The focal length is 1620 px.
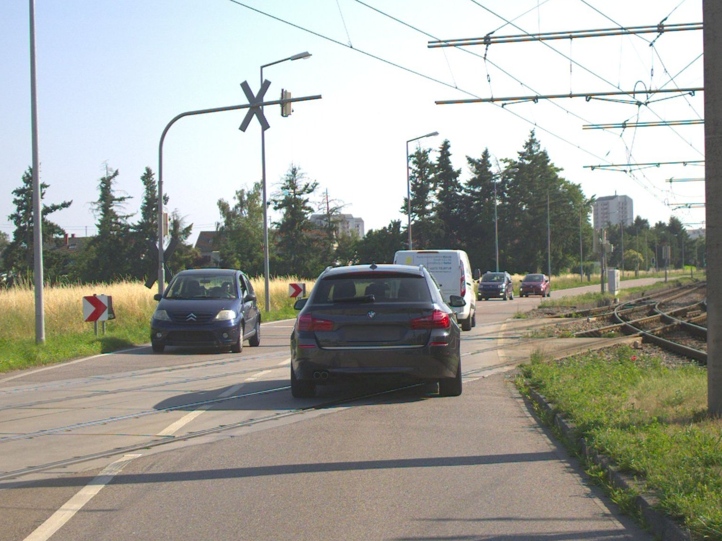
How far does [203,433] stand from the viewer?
1394 cm

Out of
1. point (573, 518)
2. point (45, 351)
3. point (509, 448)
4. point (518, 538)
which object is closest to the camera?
point (518, 538)

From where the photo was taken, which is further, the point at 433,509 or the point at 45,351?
the point at 45,351

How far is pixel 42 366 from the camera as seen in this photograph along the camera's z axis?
23.9 m

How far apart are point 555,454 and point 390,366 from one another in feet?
13.5

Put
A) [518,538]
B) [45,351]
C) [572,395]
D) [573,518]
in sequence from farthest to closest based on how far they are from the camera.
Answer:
[45,351]
[572,395]
[573,518]
[518,538]

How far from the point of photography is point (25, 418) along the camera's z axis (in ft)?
51.4

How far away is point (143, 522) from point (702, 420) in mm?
5387

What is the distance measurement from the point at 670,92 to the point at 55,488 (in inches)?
1258

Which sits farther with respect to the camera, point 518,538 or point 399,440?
point 399,440

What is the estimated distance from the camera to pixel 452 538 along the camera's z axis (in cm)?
880

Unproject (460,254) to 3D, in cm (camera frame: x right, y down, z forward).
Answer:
(233, -37, 3826)

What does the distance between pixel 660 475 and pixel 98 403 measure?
874 cm

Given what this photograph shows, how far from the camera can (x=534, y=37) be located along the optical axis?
41380 millimetres

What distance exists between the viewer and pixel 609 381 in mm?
17033

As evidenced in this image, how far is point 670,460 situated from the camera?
33.8 feet

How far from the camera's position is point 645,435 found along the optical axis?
1225 cm

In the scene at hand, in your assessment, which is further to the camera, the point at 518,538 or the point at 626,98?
the point at 626,98

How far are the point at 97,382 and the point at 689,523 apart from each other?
1372 cm

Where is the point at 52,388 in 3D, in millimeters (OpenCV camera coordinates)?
(-3875, 1473, 20382)

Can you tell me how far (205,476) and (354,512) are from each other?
66.6 inches

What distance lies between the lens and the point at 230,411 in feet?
52.7

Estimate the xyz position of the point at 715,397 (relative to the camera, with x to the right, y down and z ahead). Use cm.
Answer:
(324, 115, 1490)
